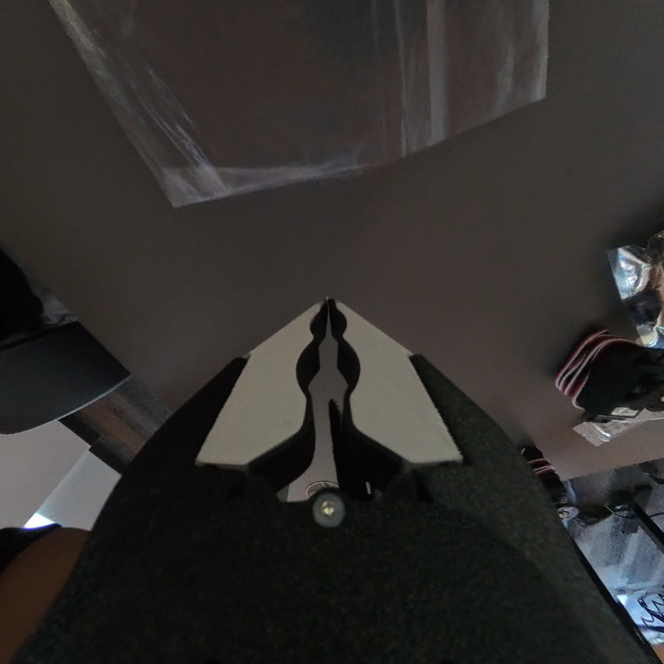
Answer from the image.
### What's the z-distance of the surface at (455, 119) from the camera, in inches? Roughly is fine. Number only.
5

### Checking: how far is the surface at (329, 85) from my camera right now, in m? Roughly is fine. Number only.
0.12

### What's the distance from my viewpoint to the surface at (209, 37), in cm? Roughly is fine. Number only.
11

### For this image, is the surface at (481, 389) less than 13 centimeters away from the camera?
No

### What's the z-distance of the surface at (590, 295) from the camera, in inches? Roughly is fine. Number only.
7

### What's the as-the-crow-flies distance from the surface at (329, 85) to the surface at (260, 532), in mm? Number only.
154

